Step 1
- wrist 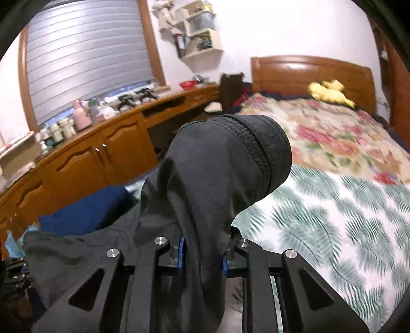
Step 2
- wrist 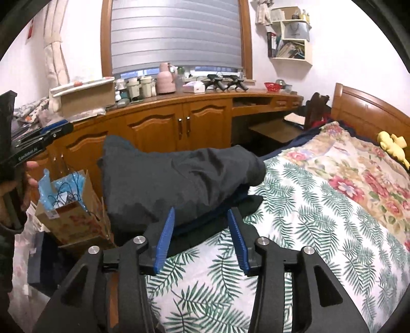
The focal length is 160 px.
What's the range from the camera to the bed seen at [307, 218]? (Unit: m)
0.373
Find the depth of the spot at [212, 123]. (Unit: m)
1.043
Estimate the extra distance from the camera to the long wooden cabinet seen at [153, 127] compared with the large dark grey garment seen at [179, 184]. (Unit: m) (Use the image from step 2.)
0.536
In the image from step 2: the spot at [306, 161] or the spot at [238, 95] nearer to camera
spot at [306, 161]
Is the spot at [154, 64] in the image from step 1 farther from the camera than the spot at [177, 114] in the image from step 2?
yes
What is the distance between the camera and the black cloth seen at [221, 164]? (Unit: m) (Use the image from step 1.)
0.092
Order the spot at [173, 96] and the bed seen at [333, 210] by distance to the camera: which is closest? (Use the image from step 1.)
bed seen at [333, 210]
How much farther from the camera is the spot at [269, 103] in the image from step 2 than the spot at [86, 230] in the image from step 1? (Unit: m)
1.009
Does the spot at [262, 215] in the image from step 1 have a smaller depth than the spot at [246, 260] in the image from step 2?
no
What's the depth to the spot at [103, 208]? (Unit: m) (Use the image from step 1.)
0.323
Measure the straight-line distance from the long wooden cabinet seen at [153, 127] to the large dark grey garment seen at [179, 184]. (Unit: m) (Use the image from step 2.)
0.640
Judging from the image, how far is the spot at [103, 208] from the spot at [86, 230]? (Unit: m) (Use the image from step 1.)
0.075
